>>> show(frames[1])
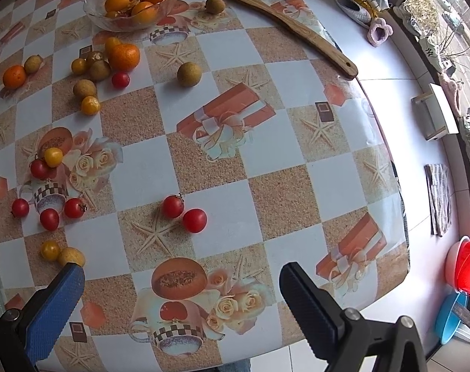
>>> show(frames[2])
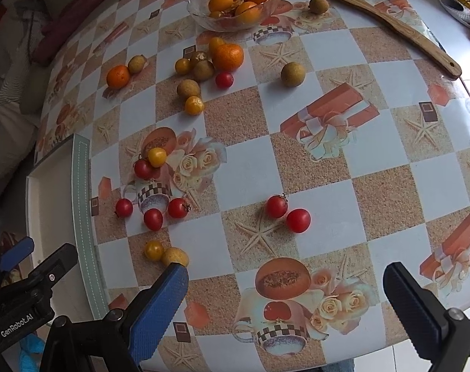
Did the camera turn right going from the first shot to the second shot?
no
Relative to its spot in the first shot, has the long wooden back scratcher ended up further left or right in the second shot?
right
